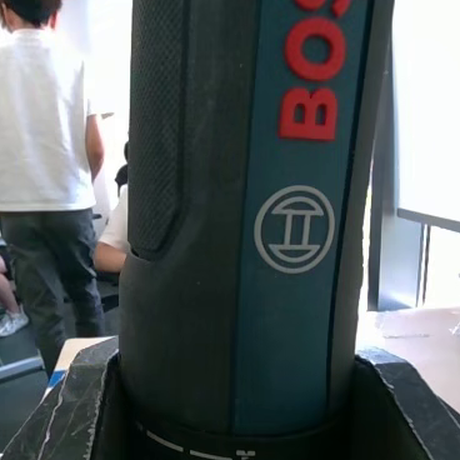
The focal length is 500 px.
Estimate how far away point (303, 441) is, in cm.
7.3
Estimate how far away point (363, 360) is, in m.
0.08
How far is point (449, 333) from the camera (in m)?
0.63
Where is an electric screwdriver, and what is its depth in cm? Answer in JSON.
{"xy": [254, 91], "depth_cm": 5.9}
